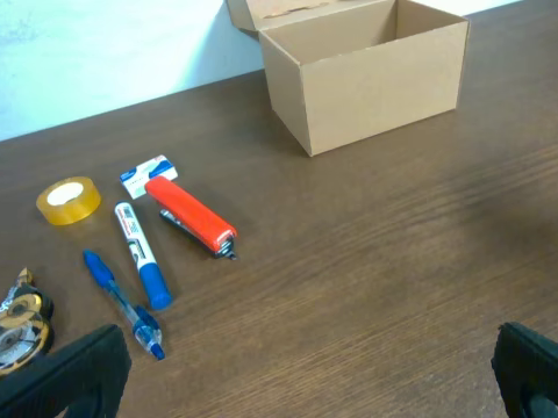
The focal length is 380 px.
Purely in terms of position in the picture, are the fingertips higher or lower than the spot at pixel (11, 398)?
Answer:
The fingertips are higher in the picture.
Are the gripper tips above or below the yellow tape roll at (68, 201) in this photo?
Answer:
In the photo, the gripper tips are below the yellow tape roll at (68, 201).
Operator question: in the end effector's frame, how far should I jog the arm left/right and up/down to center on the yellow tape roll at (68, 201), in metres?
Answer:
Move the gripper 0.243 m to the left and 0.081 m down.
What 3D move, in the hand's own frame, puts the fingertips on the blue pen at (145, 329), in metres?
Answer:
In the end effector's own frame, reaching the blue pen at (145, 329) takes a move of 0.118 m to the left, 0.117 m down and 0.127 m forward.
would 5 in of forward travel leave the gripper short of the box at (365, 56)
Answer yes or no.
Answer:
yes
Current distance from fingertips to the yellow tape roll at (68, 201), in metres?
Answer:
0.366 m away.
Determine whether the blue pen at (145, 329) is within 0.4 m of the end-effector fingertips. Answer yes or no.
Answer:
yes
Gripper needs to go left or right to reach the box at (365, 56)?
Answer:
Right, I think.
